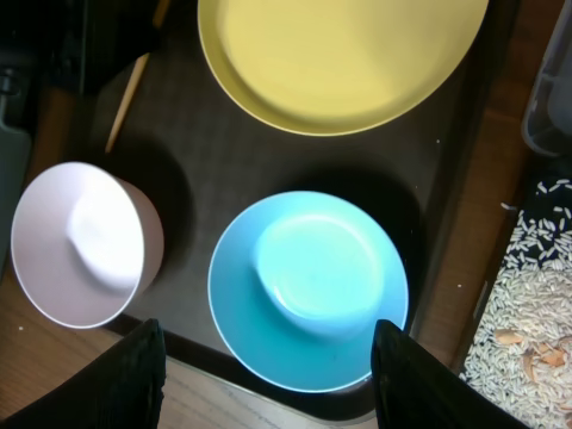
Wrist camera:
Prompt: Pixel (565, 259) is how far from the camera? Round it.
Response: 24 centimetres

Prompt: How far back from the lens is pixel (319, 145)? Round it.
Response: 27 centimetres

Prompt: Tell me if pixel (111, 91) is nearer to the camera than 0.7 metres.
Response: yes

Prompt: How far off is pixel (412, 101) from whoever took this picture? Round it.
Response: 24 centimetres

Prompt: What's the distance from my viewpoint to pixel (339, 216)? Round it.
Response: 25 centimetres

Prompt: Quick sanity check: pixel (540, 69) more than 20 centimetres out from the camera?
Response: yes

